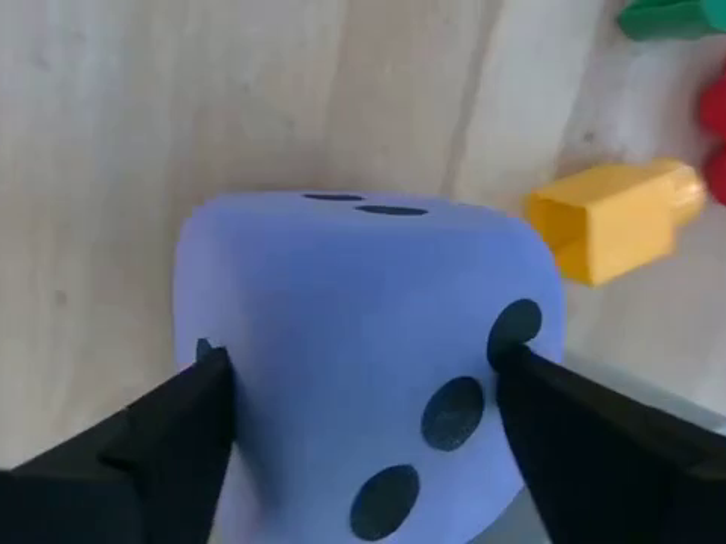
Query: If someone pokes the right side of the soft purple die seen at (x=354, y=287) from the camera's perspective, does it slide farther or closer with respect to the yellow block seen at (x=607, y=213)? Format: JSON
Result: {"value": "farther"}
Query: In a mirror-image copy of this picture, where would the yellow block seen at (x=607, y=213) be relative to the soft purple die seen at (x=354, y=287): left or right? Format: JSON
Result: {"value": "left"}
